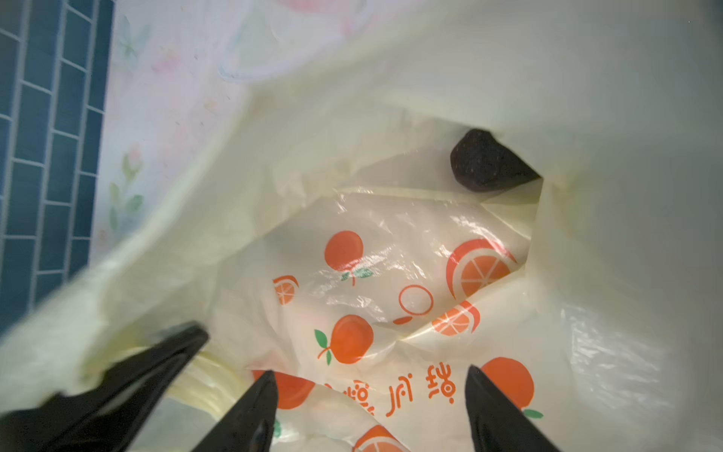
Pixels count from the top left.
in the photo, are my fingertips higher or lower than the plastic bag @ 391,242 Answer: lower
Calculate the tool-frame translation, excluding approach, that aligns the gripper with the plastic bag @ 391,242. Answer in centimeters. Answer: 3 cm to the right; 5 cm down
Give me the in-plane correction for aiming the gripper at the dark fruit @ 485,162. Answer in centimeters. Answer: 9 cm to the right; 5 cm up
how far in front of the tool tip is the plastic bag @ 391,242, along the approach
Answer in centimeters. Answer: 19 cm
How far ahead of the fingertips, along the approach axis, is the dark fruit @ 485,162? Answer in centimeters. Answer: 14 cm
